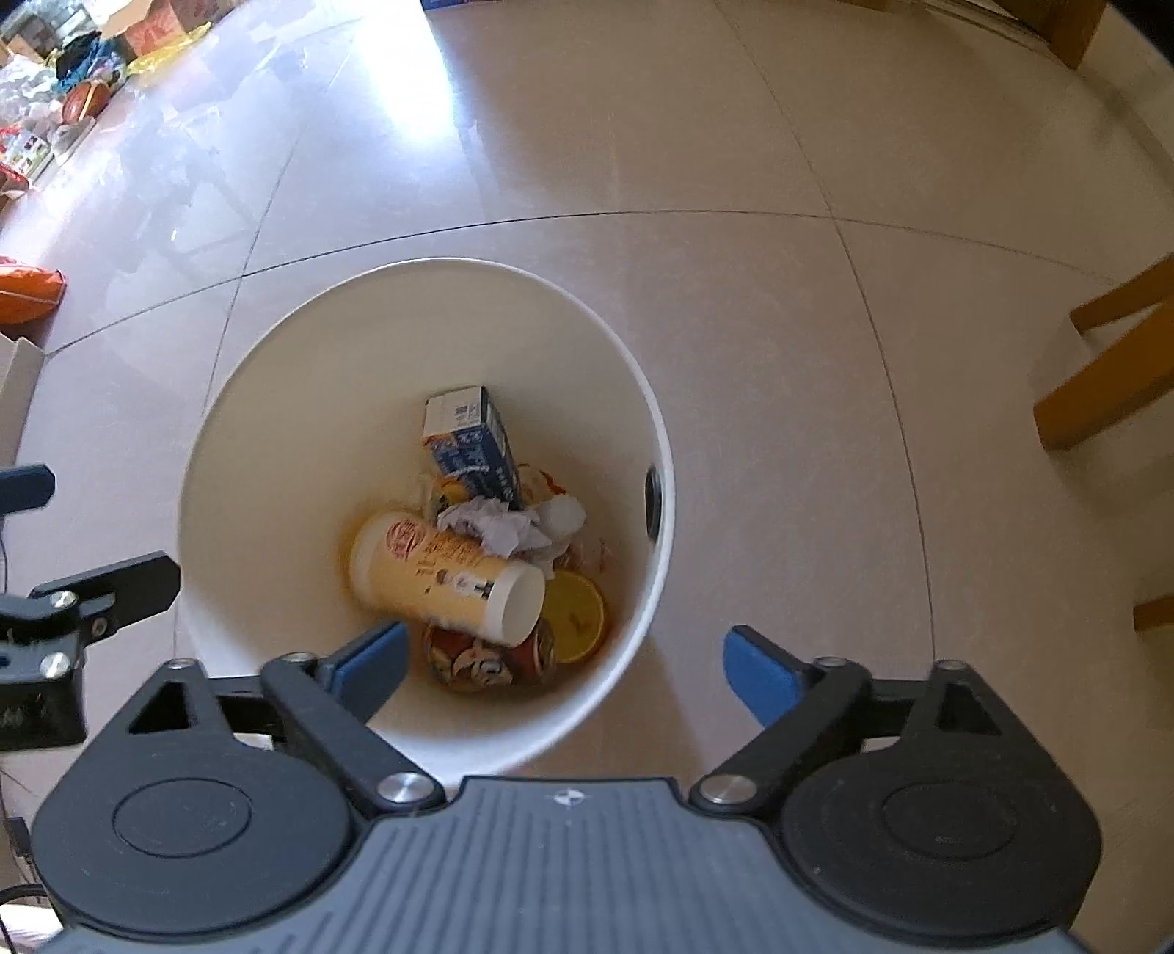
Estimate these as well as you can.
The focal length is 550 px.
- width of the trash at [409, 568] less than 9.7 centimeters? Write 1 for yes and 0 for no.
= 1
- How do I get the white bucket at [312, 432] to the location of the trash at [409, 568]? Answer in camera directions: left/right, up/down, forward/back. Use cm. Roughly is fine.
= right: 5, down: 9, forward: 5
